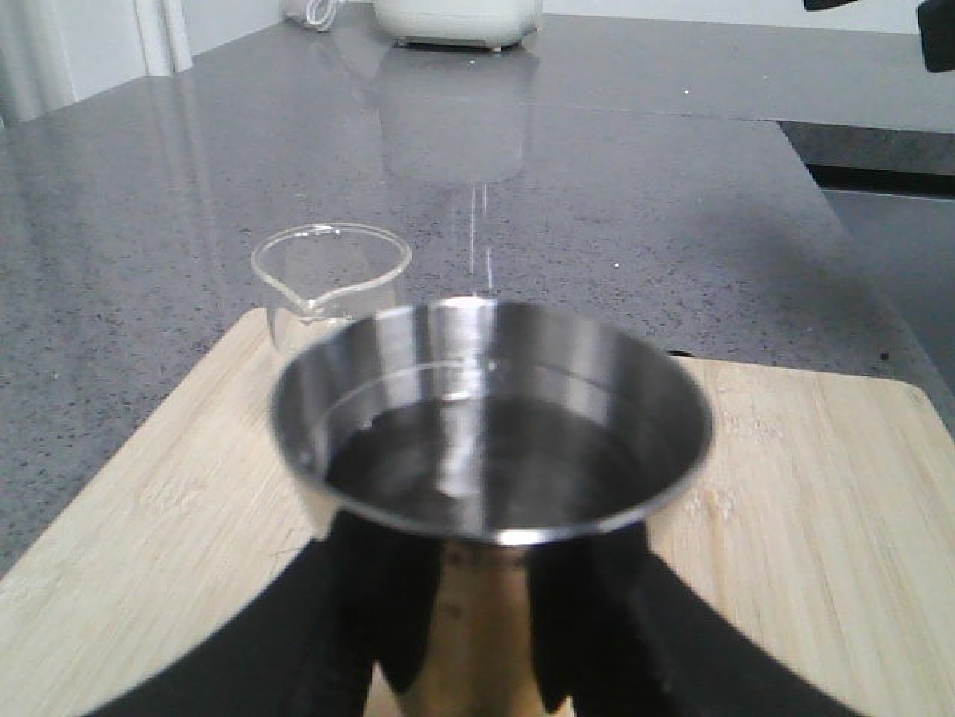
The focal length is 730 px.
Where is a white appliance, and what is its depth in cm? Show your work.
Location: (472, 23)
Endpoints: (381, 25), (537, 25)
Apparent span = 537 − 381 = 156 px
Physical span ≈ 19.8 cm
Distance from the camera = focal length × physical span ÷ apparent span = 730 × 19.8 ÷ 156 = 92.7 cm
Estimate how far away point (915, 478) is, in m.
0.240
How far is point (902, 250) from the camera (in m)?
0.717
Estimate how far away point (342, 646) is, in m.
0.089
